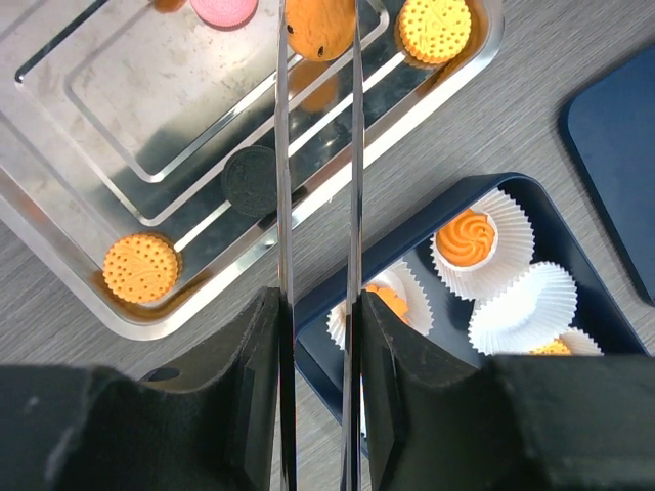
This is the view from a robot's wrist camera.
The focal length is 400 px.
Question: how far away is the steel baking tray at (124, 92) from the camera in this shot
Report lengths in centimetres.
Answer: 26.5 centimeters or so.

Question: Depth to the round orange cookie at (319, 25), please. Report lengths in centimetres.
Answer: Looks like 21.0 centimeters.

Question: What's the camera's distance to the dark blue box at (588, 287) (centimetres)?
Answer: Approximately 26.3 centimeters.

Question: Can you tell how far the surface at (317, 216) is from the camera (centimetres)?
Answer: Its depth is about 28.6 centimeters.

